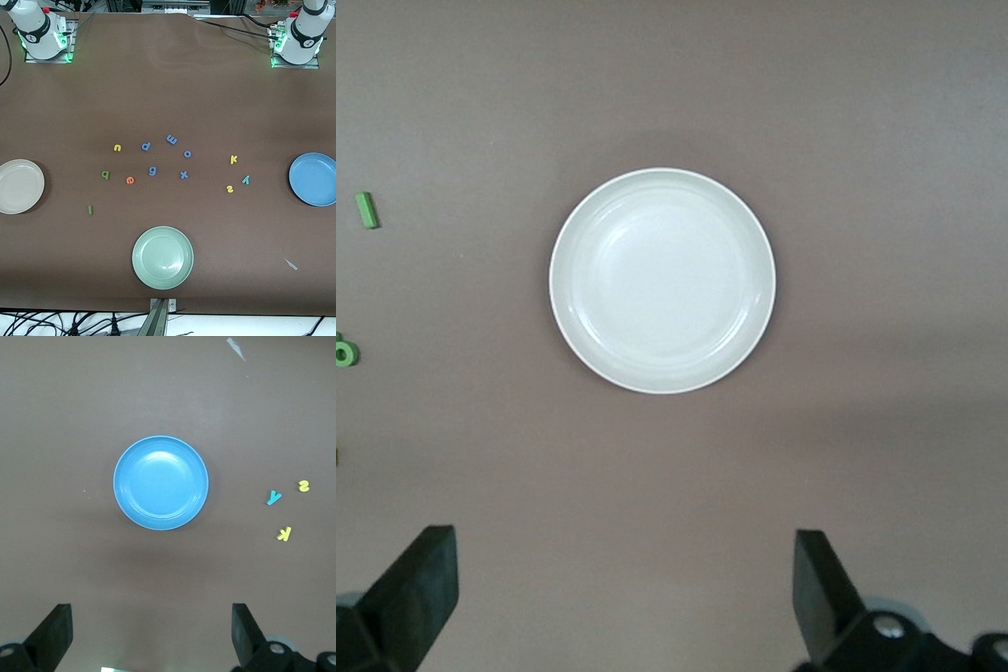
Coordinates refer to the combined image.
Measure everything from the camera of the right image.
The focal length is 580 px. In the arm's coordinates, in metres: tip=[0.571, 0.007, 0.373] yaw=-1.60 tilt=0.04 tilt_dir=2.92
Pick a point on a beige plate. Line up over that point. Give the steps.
Beige plate: at (662, 280)
Going straight down, the gripper lands at: (655, 336)
Error right in the image ≈ 0.006 m
Error up in the image ≈ 0.052 m
Image right, in the arm's axes = (cos(yaw), sin(yaw)) = (cos(-1.60), sin(-1.60)) = (-0.029, -1.000)
Image up, in the arm's axes = (-sin(yaw), cos(yaw)) = (1.000, -0.029)
Move = error right * image right + error up * image up = 0.006 * (-0.029, -1.000) + 0.052 * (1.000, -0.029) = (0.052, -0.008) m
Target = tip + move = (0.571, 0.007) + (0.052, -0.008) = (0.623, -0.001) m
Length of the move = sqrt(0.052^2 + (-0.008)^2) = 0.053 m
Lined up already (within 0.02 m)? 0.053 >= 0.02, so no
